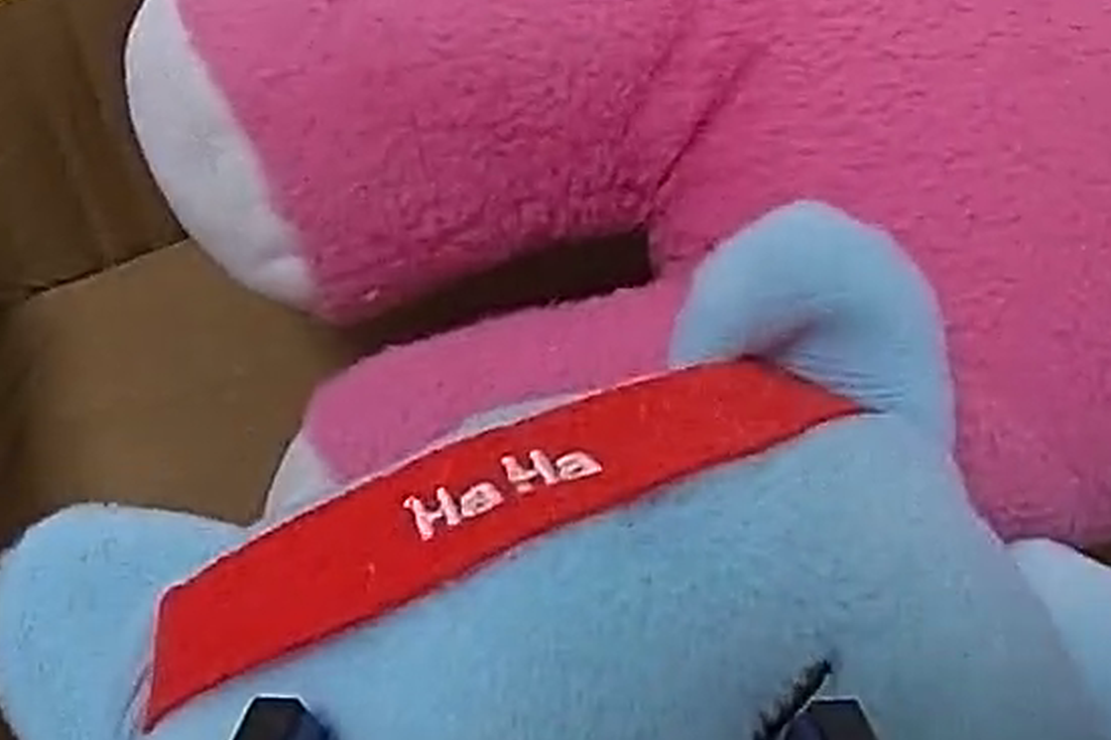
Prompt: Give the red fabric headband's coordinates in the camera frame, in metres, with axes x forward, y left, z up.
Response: (0.125, 0.004, -0.013)

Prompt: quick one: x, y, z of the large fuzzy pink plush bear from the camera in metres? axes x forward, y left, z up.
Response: (0.189, -0.083, 0.042)

